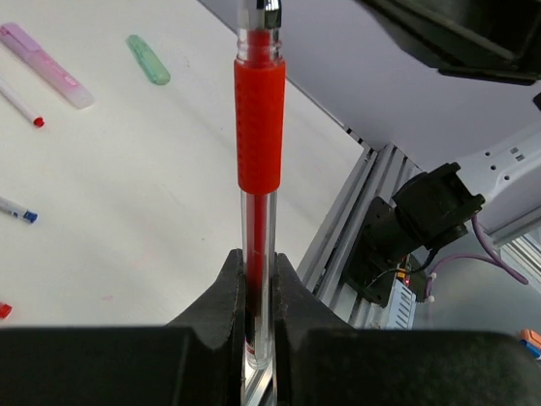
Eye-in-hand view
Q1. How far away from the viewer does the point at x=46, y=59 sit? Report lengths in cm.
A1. 40.4

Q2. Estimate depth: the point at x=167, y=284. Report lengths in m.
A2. 0.344

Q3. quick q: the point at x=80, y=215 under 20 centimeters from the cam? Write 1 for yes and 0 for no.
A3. 0

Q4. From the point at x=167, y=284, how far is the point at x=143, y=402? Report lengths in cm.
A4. 32.3

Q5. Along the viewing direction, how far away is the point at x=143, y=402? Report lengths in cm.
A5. 3.6

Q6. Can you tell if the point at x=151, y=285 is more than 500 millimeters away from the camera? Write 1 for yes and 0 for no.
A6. 0

